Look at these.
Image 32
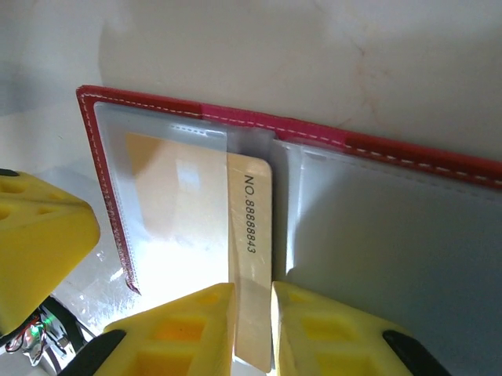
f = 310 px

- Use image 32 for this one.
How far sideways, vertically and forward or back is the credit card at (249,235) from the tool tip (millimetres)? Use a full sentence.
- The three-part move needed to put the fingertips on the credit card at (249,235) is 1 mm to the left, 19 mm up and 6 mm forward.
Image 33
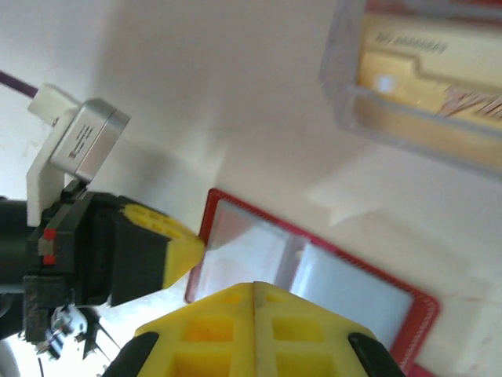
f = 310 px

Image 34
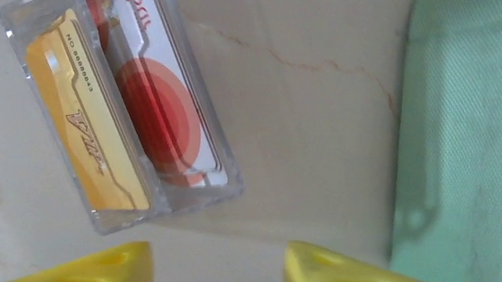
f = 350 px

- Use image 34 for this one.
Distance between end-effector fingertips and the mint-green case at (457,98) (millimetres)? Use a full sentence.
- The gap from the gripper tips to the mint-green case at (457,98) is around 145 mm.
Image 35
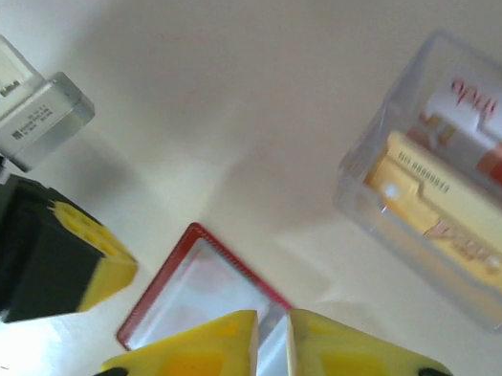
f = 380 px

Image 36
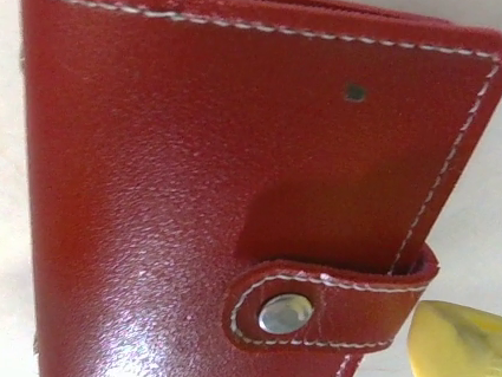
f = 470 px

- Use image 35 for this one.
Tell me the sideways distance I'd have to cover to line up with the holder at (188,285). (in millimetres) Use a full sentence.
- The off-center distance of the holder at (188,285) from the gripper centerline is 53 mm to the left.
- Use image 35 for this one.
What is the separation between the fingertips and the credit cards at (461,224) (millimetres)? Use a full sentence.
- The straight-line distance between the gripper tips and the credit cards at (461,224) is 108 mm.
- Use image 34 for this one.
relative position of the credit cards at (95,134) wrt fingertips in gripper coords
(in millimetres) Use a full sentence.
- Relative to the jaws and in their own frame, the credit cards at (95,134) are 56 mm to the left, 1 mm up and 72 mm forward.
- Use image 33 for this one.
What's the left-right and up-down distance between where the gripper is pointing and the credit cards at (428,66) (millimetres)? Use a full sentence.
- Lining up the fingers on the credit cards at (428,66) means moving them 67 mm to the right and 61 mm up.
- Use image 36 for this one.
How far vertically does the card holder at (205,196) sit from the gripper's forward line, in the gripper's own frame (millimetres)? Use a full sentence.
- In the eye-in-hand camera, the up/down gap between the gripper's aim and the card holder at (205,196) is 39 mm up.
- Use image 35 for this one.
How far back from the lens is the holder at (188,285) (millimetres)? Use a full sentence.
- The camera is separated from the holder at (188,285) by 238 mm.
